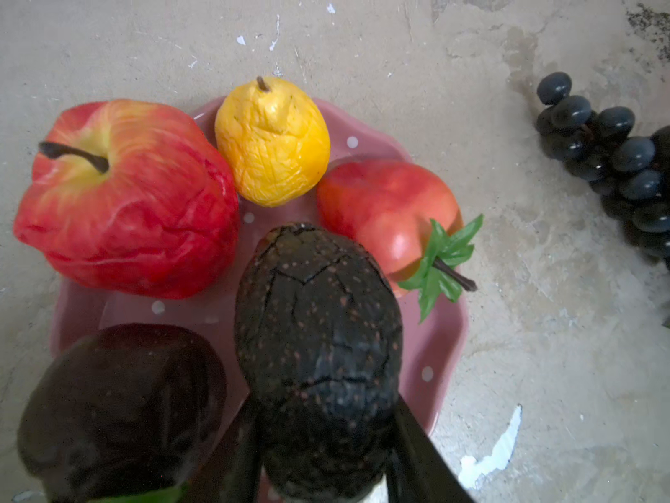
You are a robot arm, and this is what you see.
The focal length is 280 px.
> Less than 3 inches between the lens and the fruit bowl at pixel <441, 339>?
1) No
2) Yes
1
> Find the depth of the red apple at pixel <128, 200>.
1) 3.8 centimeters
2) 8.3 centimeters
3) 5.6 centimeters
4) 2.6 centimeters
2
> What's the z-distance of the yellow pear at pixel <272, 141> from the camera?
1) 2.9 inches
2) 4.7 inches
2
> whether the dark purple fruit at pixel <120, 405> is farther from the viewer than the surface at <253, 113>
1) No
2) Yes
1
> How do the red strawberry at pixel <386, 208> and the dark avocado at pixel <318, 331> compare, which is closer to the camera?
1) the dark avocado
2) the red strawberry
1
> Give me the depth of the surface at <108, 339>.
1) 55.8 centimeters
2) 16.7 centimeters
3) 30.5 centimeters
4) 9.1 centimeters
4
